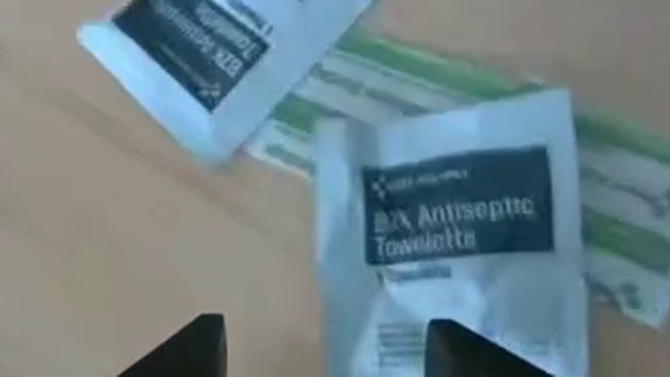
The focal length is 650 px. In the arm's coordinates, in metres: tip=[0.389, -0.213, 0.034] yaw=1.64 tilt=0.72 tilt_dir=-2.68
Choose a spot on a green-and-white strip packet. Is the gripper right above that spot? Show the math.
Green-and-white strip packet: at (655, 176)
Going straight down, the gripper lands at: (362, 368)
Gap right in the picture ≈ 0.057 m
Gap up in the picture ≈ 0.033 m
Picture right, in the arm's axes = (cos(yaw), sin(yaw)) = (cos(1.64), sin(1.64)) = (-0.069, 0.998)
Picture up, in the arm's axes = (-sin(yaw), cos(yaw)) = (-0.998, -0.069)
Move = gap right · picture right + gap up · picture up = 0.057 · (-0.069, 0.998) + 0.033 · (-0.998, -0.069) = (-0.037, 0.055) m
New position = tip + move = (0.389, -0.213) + (-0.037, 0.055) = (0.352, -0.158) m
Length of the move = √((-0.037)² + 0.055²) = 0.066 m
Lined up (within 0.02 m)? 0.066 ≥ 0.02, so no
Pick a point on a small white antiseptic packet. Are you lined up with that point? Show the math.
Small white antiseptic packet: at (232, 20)
Going straight down, the gripper lands at: (362, 368)
Gap right in the picture ≈ -0.026 m
Gap up in the picture ≈ 0.080 m
Picture right, in the arm's axes = (cos(yaw), sin(yaw)) = (cos(1.64), sin(1.64)) = (-0.069, 0.998)
Picture up, in the arm's axes = (-sin(yaw), cos(yaw)) = (-0.998, -0.069)
Move = gap right · picture right + gap up · picture up = -0.026 · (-0.069, 0.998) + 0.080 · (-0.998, -0.069) = (-0.078, -0.031) m
New position = tip + move = (0.389, -0.213) + (-0.078, -0.031) = (0.311, -0.244) m
Length of the move = √((-0.078)² + (-0.031)²) = 0.084 m
Lined up (within 0.02 m)? 0.084 ≥ 0.02, so no
